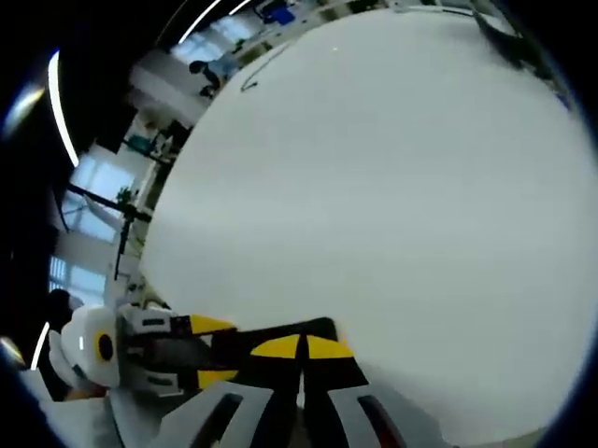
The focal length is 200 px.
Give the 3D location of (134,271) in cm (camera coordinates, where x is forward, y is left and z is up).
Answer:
(228.8, 264.6, -47.6)

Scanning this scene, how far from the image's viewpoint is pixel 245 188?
0.253 metres

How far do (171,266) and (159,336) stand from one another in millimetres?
236

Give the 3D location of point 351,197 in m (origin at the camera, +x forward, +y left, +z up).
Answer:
(0.157, -0.042, 0.036)

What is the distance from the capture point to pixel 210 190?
32.2cm

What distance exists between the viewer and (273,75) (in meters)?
0.399

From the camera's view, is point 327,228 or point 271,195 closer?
point 327,228

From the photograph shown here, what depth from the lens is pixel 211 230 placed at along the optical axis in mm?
274

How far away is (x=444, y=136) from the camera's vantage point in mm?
119

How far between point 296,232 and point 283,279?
4.3 cm

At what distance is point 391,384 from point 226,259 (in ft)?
0.704

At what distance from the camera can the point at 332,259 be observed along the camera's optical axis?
15.0 centimetres

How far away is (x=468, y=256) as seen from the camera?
93mm

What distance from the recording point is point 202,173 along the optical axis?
0.387m

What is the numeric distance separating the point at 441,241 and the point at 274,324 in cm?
14.8

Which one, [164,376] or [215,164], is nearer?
[164,376]
